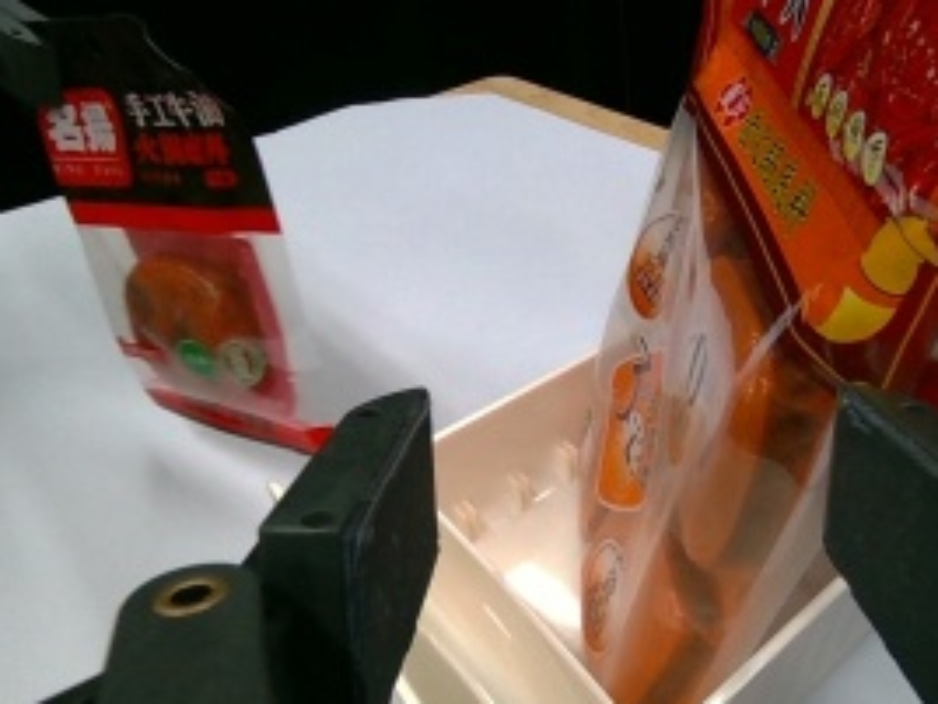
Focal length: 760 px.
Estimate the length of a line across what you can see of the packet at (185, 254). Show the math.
Physical span ≈ 16.8 cm
Opposite edges: (108, 20), (246, 436)
Apparent span = sqrt((246 - 108)^2 + (436 - 20)^2) = 438 px
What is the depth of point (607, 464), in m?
0.25
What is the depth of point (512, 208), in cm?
52.0
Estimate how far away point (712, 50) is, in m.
0.24
